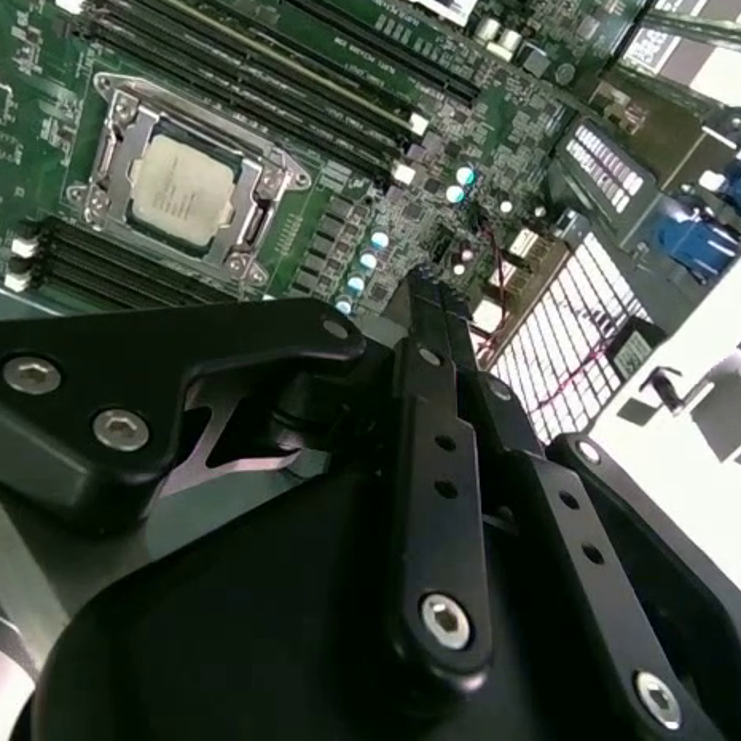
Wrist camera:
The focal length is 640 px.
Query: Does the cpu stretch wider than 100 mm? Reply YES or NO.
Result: NO
